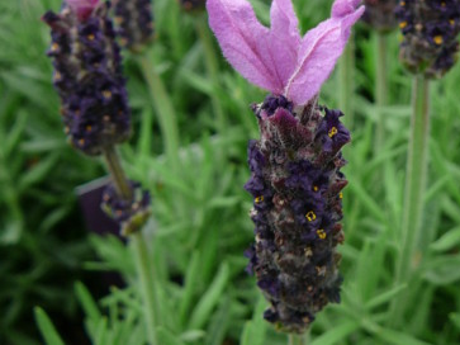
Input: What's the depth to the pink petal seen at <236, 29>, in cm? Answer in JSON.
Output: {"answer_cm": 11.8}
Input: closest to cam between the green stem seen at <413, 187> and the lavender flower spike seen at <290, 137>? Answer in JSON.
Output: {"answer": "lavender flower spike"}
